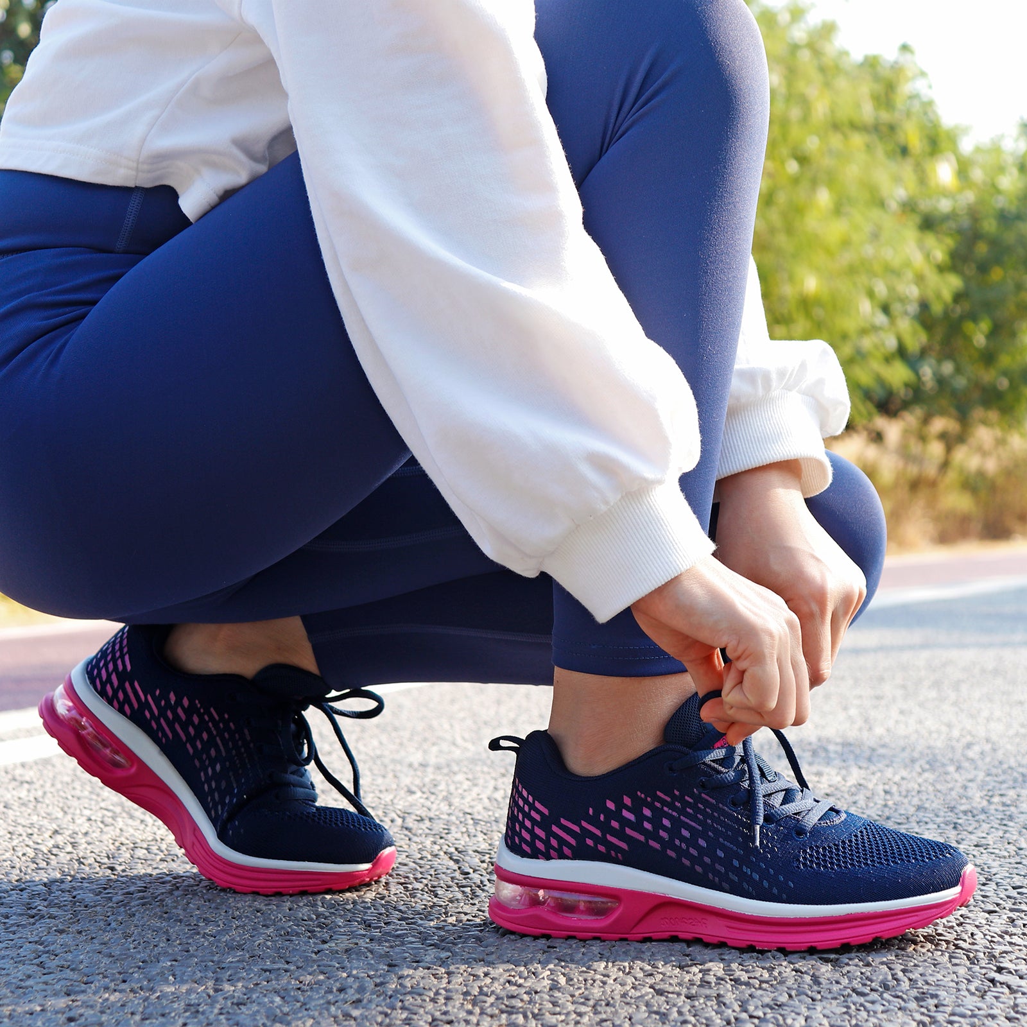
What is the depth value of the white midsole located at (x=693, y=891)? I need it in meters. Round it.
1.00

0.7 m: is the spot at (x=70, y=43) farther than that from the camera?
Yes

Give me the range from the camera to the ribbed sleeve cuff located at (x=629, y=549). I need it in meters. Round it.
0.88

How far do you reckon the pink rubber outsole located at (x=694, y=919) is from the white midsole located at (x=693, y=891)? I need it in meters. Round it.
0.02

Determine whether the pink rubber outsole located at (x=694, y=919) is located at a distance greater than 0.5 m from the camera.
Yes

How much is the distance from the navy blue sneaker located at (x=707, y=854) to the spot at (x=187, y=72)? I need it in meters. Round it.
0.52

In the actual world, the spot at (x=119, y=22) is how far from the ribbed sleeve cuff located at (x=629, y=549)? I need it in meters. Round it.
0.42

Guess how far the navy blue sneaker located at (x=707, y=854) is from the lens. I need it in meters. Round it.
1.01

